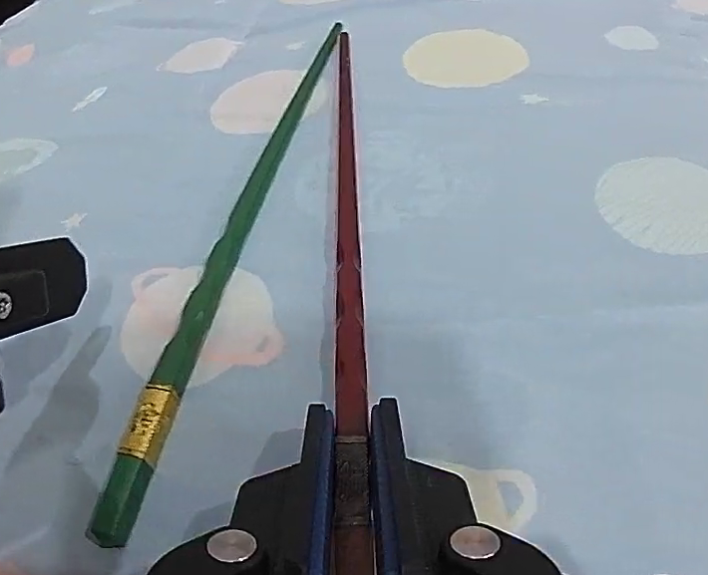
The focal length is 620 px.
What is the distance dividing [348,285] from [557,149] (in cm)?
8.9

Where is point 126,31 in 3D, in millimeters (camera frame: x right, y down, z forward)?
(-132, -147, 318)

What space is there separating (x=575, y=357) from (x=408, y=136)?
0.332 feet

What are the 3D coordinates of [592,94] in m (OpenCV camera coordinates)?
(0.090, -0.072, 0.212)

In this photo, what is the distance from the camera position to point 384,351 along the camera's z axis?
14.6 centimetres

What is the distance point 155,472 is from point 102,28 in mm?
304

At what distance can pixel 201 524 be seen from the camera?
0.120 meters

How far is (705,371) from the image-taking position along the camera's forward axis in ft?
0.420

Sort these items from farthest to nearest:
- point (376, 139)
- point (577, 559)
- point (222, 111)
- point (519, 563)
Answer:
point (222, 111) → point (376, 139) → point (577, 559) → point (519, 563)

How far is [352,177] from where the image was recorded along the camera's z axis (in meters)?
0.189

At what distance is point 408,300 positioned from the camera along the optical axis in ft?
0.510

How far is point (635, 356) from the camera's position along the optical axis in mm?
134

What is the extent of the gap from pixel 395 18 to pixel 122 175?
0.149 metres

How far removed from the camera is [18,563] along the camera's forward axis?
0.115 m

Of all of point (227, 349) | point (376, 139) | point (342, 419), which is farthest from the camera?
point (376, 139)

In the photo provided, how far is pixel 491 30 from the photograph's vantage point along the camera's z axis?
0.845 ft

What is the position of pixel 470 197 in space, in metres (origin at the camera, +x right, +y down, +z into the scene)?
(0.034, -0.027, 0.180)

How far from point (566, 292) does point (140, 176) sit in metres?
0.149

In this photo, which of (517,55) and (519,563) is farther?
(517,55)

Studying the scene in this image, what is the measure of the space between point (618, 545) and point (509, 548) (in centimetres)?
4.9

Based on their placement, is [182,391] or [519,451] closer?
[519,451]

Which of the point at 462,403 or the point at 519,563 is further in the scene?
the point at 462,403

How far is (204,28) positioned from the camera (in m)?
0.299
